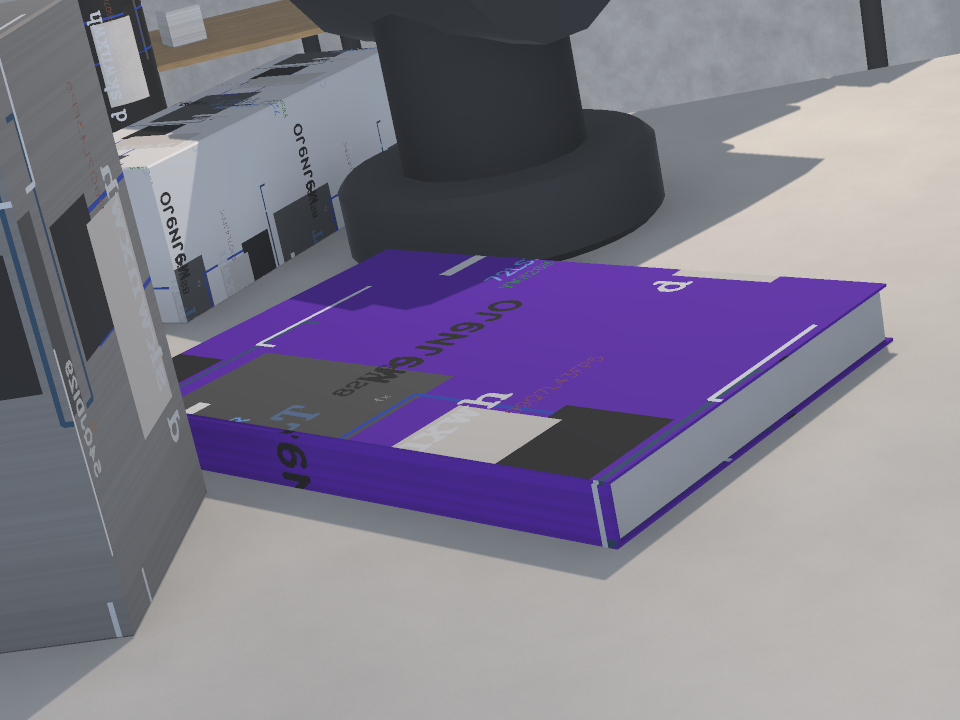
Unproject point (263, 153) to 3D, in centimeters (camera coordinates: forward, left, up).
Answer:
(84.2, 9.7, 9.2)

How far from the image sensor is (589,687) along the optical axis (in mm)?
459

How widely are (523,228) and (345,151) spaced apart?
154 millimetres

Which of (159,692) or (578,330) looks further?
(578,330)

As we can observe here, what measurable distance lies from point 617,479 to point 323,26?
1.215 ft

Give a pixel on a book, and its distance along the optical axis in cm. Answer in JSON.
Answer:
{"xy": [521, 385], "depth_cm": 60.1}

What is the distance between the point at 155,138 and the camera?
2.713 feet

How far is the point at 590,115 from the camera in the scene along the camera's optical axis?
0.866 m

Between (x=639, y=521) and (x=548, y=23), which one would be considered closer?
(x=639, y=521)

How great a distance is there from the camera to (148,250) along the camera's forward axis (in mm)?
794

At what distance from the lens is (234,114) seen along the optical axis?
0.843 metres

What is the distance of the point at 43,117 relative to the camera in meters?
0.521

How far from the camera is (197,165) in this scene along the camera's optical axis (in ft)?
2.635

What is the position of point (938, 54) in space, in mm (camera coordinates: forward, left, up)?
(3564, -866, 577)

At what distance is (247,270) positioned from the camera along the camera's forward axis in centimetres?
83.3

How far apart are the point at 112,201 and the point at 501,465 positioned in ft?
0.469

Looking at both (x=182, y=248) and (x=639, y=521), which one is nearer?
(x=639, y=521)

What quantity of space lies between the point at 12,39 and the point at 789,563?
0.821 ft
